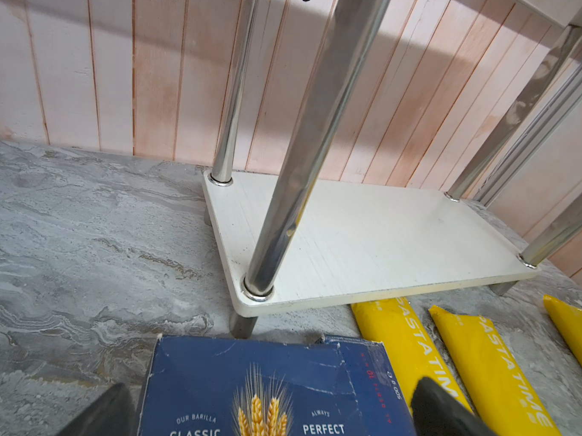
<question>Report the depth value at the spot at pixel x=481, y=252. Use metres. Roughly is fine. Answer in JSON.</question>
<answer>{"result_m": 0.42}</answer>
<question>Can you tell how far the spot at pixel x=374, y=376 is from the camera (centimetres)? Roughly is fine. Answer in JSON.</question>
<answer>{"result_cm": 25}</answer>
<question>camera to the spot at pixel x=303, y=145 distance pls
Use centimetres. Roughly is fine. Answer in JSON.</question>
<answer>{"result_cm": 17}</answer>
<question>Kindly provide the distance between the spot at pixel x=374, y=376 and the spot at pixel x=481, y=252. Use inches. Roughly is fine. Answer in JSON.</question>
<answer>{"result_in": 11}</answer>
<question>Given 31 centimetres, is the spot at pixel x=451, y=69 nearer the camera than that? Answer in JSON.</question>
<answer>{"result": false}</answer>
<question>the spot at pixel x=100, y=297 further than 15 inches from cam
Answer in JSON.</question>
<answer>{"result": false}</answer>
